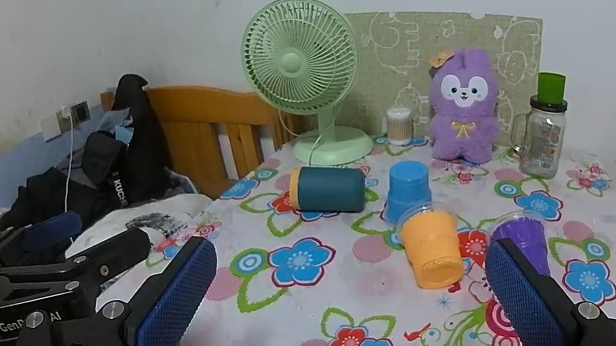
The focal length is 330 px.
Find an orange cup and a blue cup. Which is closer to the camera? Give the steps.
Orange cup: pixel (427, 230), depth ≈ 34.7 cm
Blue cup: pixel (409, 190), depth ≈ 41.9 cm
Depths: 34.7 < 41.9
Answer: orange cup
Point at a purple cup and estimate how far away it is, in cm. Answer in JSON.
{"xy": [524, 228], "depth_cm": 31.7}
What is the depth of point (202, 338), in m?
0.279
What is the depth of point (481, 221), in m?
0.440
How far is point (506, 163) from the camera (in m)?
0.594
